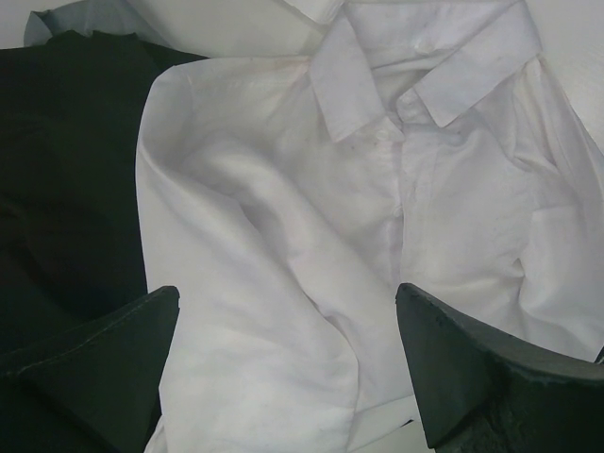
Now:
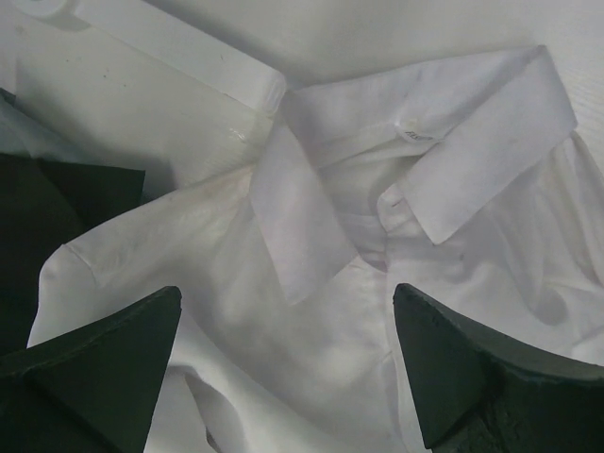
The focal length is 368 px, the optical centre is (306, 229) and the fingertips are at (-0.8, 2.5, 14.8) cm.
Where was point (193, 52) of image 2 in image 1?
out of view
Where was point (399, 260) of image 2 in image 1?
[413, 132]
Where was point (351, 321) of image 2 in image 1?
[372, 179]
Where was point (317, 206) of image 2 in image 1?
[363, 74]
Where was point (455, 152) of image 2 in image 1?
[457, 65]
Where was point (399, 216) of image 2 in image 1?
[413, 111]
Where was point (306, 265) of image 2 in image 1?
[349, 116]
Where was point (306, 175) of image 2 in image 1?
[357, 53]
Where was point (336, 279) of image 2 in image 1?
[363, 147]
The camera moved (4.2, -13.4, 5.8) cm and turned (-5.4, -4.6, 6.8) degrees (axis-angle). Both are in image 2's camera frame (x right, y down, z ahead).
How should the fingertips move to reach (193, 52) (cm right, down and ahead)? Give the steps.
Same point in image 1: out of view, so can't triangulate
Estimated depth ≈ 23.3 cm
Right of the camera = (x - centre x) · depth / focal length = (193 - 306) · 23.3 / 368 = -7.2 cm
Down from the camera = (y - centre y) · depth / focal length = (52 - 229) · 23.3 / 368 = -11.2 cm
Offset = (right, down, depth) - fingertips = (-7.2, -11.2, 23.3) - (-0.8, 2.5, 14.8) = (-6.4, -13.7, 8.5) cm
Would closing now pinch that exact spot? no
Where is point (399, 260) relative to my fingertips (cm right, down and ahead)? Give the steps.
Same point in image 1: (413, 132)
Lens distortion: small
With the camera's turn undone = (413, 132) rotated by (5.4, 4.6, -6.8) degrees = (435, 76)
Disparity in y = 76 - 260 = -184 px
Pixels from centre = 76 - 229 = -153 px
Depth = (focal length · move down - pixels from centre · move ahead) / disparity = (368 · (-13.4) - (-153) · 5.8) / (-184) = (-4931.2 - (-887.4)) / (-184) = -4043.8 / (-184) = 22.0 cm
Right of the camera = (x - centre x) · depth / focal length = (399 - 306) · 22.0 / 368 = 5.6 cm
Down from the camera = (y - centre y) · depth / focal length = (260 - 229) · 22.0 / 368 = 1.9 cm
Offset = (right, down, depth) - fingertips = (5.6, 1.9, 22.0) - (-0.8, 2.5, 14.8) = (6.4, -0.6, 7.2) cm
Would closing now pinch that exact spot? no
